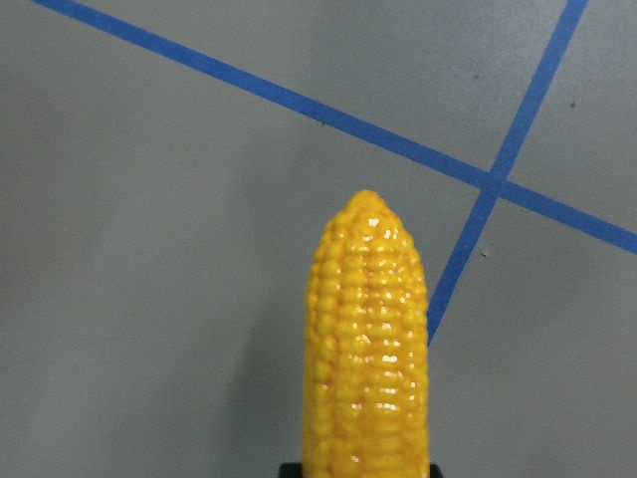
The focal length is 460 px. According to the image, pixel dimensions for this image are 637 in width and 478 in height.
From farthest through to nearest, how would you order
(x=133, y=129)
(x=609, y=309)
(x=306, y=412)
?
(x=133, y=129) > (x=609, y=309) > (x=306, y=412)

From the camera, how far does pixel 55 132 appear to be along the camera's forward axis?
0.931ft

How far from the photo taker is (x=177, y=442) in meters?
0.279

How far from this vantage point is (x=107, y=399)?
0.283 m

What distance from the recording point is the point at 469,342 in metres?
0.262

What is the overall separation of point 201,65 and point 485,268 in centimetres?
20.4

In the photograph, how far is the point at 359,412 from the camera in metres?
0.122

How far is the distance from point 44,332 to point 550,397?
0.305 metres

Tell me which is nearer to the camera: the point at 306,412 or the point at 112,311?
the point at 306,412

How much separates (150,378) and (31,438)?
0.089m

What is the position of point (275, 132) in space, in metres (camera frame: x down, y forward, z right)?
(-0.062, 0.271, -0.026)

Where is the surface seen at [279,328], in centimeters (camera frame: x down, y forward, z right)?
(5.4, 27.2, -2.3)

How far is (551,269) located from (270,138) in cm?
17.7

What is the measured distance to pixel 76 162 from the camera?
283mm

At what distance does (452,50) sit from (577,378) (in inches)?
7.80

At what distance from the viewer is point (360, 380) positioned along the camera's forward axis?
0.409ft

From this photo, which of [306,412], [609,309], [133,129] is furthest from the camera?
[133,129]

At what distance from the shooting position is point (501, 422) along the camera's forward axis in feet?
0.855

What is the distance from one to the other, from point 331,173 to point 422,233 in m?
0.063

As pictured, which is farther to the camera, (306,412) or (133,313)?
(133,313)

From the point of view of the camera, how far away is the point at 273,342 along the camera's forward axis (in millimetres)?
272

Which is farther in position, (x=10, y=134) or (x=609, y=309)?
(x=10, y=134)

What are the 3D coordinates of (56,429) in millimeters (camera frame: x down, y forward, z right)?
(120, 286, -164)
